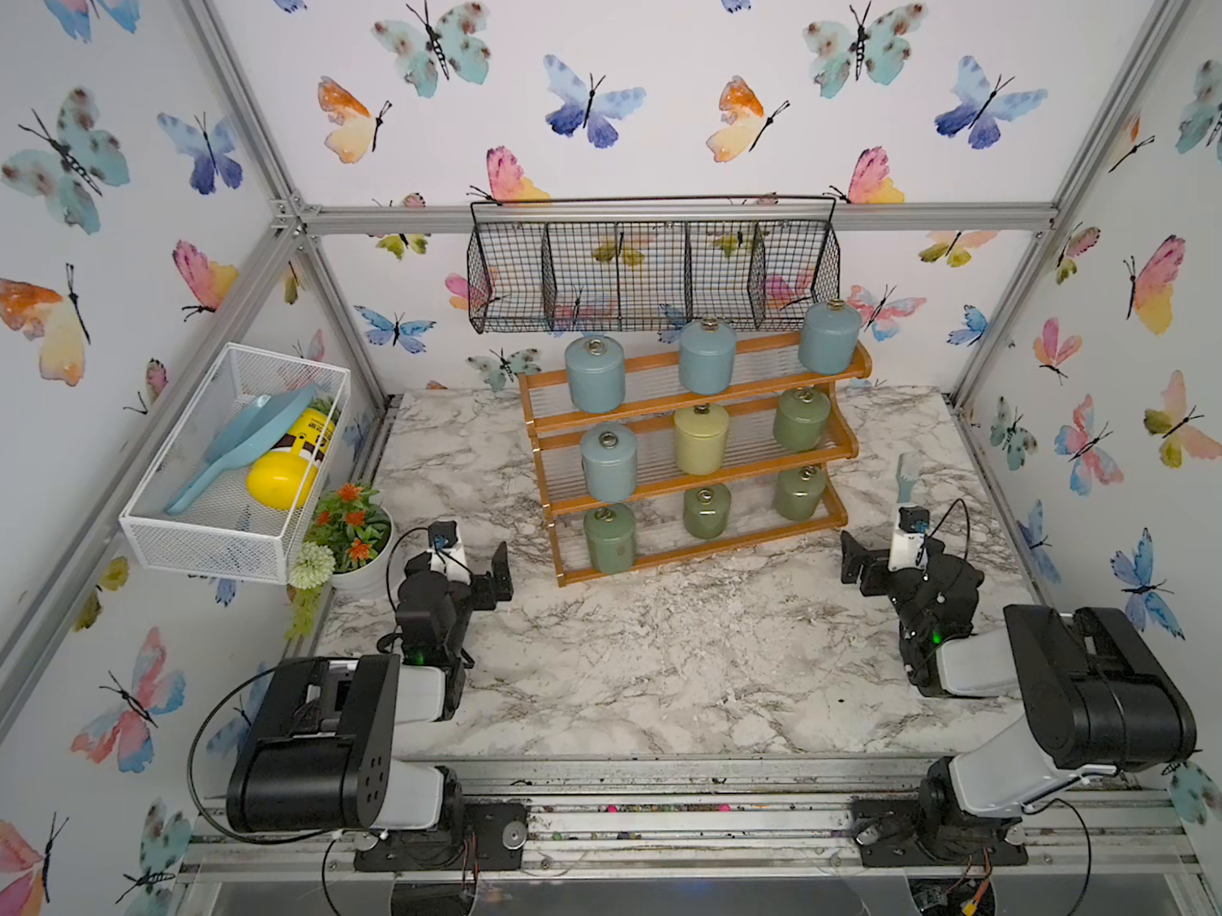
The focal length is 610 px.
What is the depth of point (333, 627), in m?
0.934
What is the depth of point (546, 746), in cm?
82.9
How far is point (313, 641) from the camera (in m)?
0.941
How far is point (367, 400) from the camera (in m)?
1.224
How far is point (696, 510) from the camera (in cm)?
97.2
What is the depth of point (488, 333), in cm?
96.9
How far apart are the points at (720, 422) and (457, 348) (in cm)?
58.8
